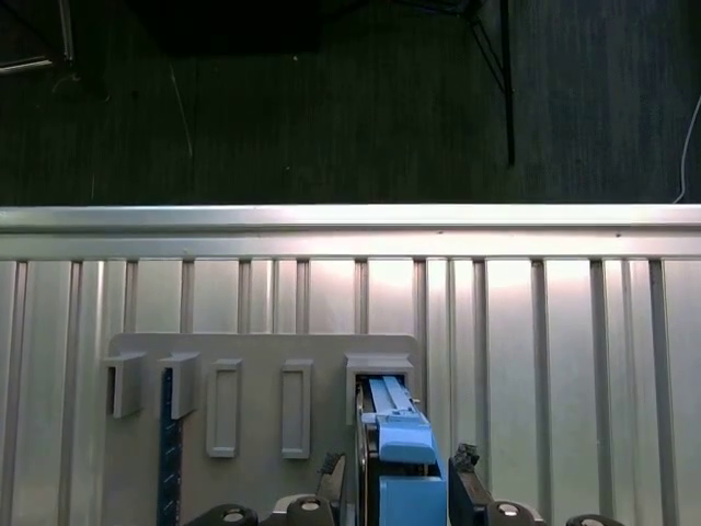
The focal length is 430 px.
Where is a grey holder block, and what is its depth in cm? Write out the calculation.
Pixel: (296, 416)
Edge pixels: (295, 458), (297, 360)
Apparent size = sqrt((297 - 295)**2 + (458 - 360)**2) = 98 px
True size ~ 6.1 cm
Distance from the camera = focal length * true size / apparent size = 430 * 6.1 / 98 = 26.8 cm
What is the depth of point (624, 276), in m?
0.29
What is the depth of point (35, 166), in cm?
113.8
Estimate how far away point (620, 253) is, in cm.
29.0
